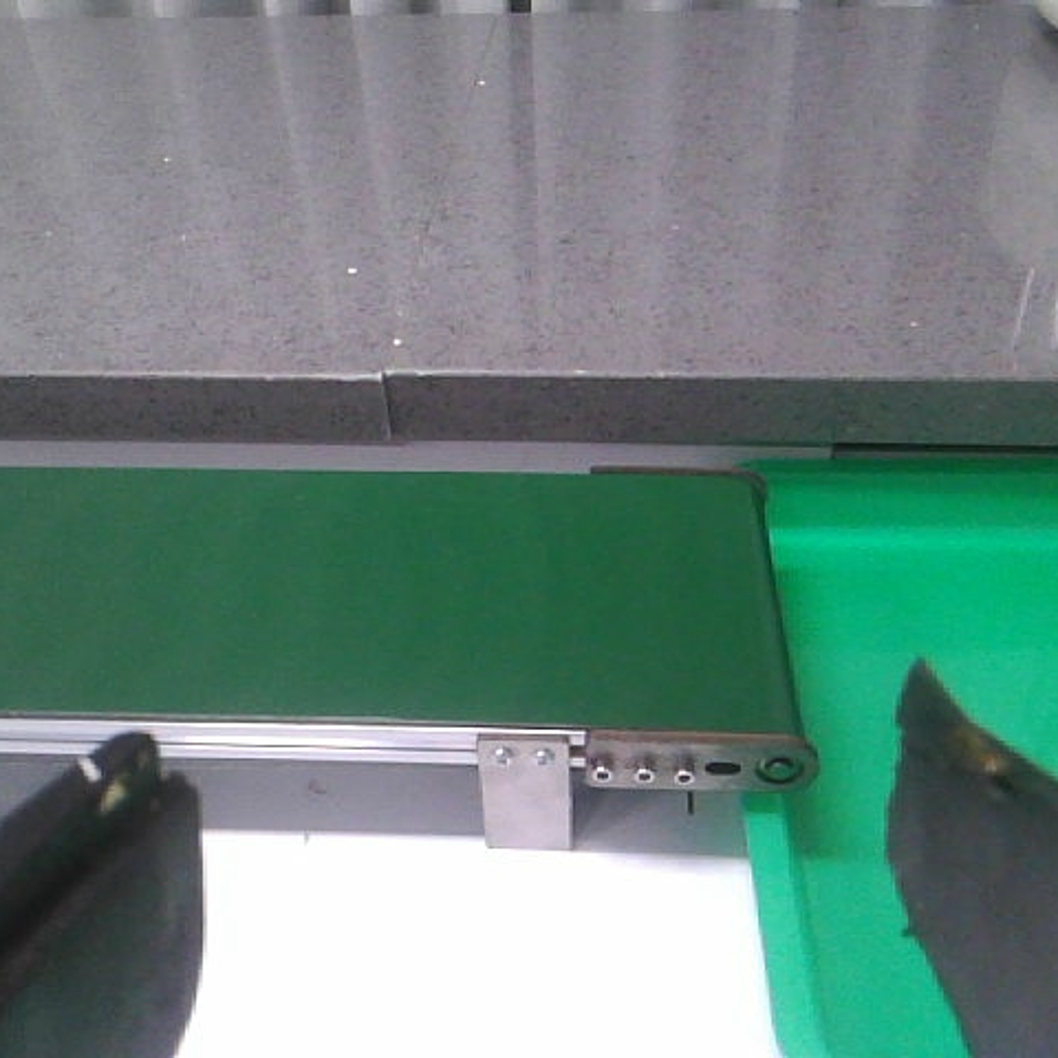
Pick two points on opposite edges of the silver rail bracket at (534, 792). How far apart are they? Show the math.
Physical size ≈ 3.4 cm
Opposite edges: (481, 792), (571, 792)
Size in pixels = 571 - 481 = 90 px
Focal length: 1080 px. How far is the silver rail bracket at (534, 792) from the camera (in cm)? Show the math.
Distance = focal length · physical size / size in pixels = 1080 · 3.4 / 90 = 40.8 cm
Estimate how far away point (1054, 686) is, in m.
0.481
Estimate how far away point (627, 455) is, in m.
0.549
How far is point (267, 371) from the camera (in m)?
0.533
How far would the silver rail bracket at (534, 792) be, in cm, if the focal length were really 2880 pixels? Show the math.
Distance = focal length · physical size / size in pixels = 2880 · 3.4 / 90 = 108.8 cm
